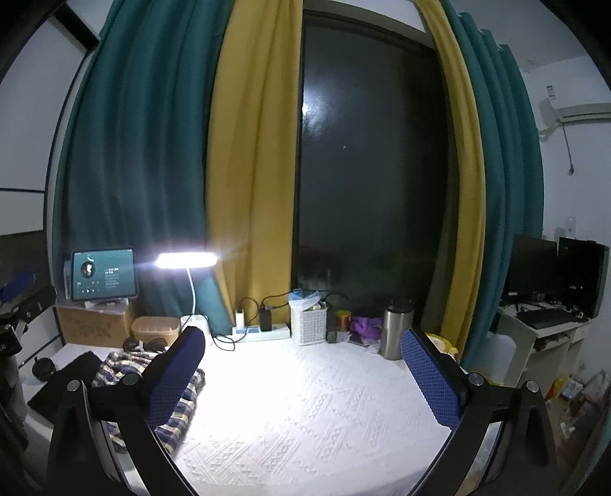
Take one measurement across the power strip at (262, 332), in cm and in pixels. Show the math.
Actual span ≈ 18.5 cm
Edges: (231, 335), (289, 330)
Apparent span = √((289 - 231)² + (335 - 330)²) = 58 px
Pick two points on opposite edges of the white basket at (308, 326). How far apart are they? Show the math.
Actual span ≈ 10.7 cm
Edges: (291, 325), (326, 323)
Apparent span = √((326 - 291)² + (325 - 323)²) = 35 px
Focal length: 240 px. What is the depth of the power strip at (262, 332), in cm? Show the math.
Depth = focal length × actual span / apparent span = 240 × 18.5 / 58 = 76.6 cm
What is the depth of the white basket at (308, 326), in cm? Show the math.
Depth = focal length × actual span / apparent span = 240 × 10.7 / 35 = 73.4 cm
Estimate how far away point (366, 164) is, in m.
0.775
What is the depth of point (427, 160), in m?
0.809
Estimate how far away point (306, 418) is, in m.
0.387
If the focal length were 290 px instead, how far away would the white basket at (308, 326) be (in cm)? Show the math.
Depth = focal length × actual span / apparent span = 290 × 10.7 / 35 = 88.7 cm
